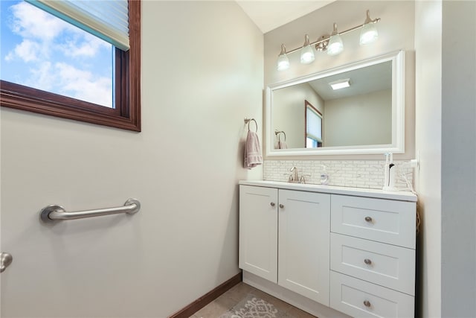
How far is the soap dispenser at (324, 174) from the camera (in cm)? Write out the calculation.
Edge pixels: (324, 165), (324, 184)
Actual span ~ 17.1 cm
Apparent span = 184 - 165 = 19 px
Focal length ~ 190 px
Depth = focal length * actual span / apparent span = 190 * 17.1 / 19 = 171.0 cm
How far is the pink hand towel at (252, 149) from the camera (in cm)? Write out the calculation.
Edge pixels: (250, 130), (250, 168)
Actual span ~ 35.8 cm
Apparent span = 168 - 130 = 38 px
Depth = focal length * actual span / apparent span = 190 * 35.8 / 38 = 179.0 cm
